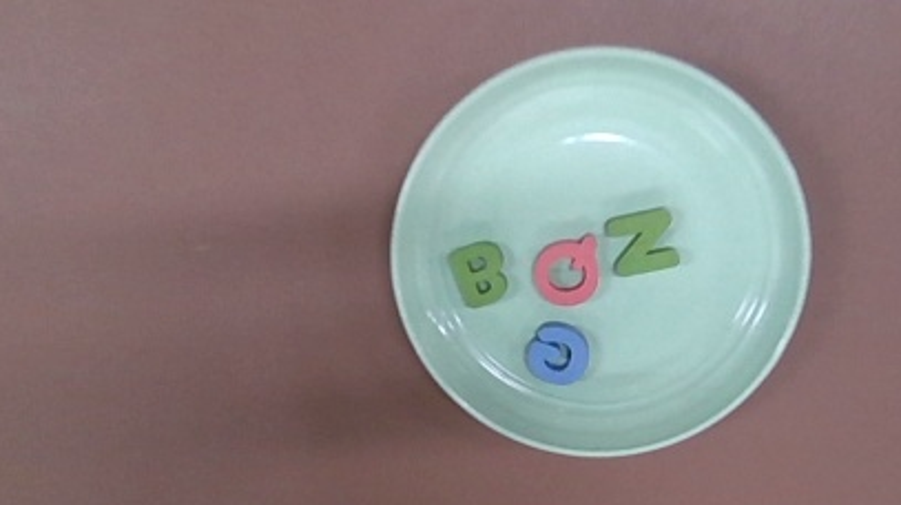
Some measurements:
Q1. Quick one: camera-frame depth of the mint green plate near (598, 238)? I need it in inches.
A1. Roughly 16.6 in

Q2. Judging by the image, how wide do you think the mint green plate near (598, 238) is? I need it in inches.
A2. Roughly 7.7 in

